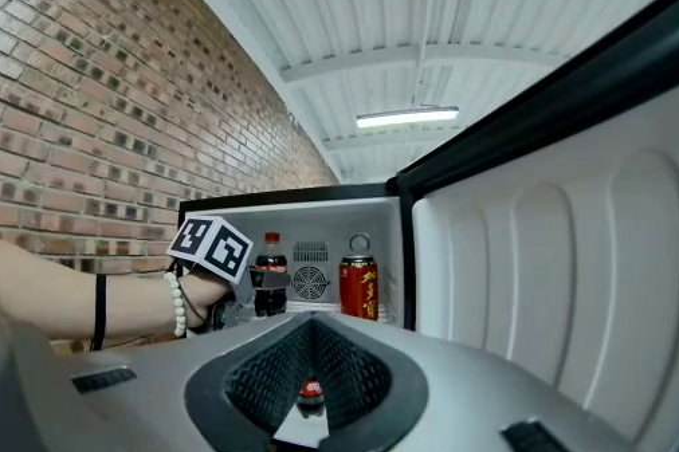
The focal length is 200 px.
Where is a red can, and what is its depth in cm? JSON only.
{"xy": [360, 285], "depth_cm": 30.7}
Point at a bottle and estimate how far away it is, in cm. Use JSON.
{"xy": [270, 302], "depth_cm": 35.2}
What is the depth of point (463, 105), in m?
2.053
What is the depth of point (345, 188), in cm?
28.1
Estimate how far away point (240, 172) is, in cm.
113.2
